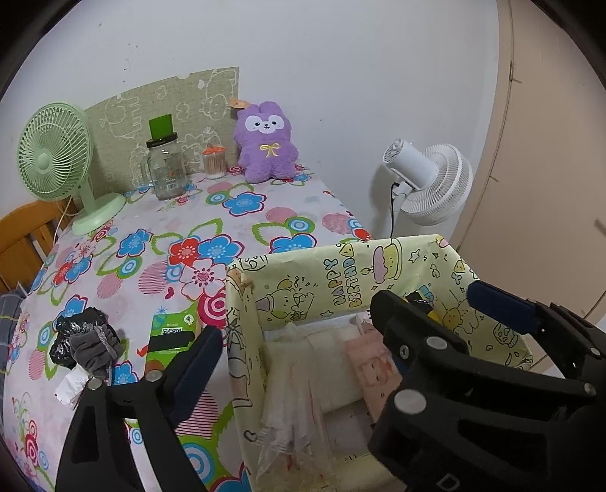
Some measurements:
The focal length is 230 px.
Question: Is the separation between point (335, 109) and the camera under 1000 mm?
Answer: yes

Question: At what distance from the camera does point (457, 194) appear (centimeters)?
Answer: approximately 51.0 cm

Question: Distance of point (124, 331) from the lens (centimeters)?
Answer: approximately 20.5 cm

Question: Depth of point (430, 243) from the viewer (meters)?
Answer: approximately 0.194 m

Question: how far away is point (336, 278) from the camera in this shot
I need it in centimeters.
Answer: approximately 18.6 cm

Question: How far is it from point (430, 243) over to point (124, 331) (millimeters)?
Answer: approximately 343 mm

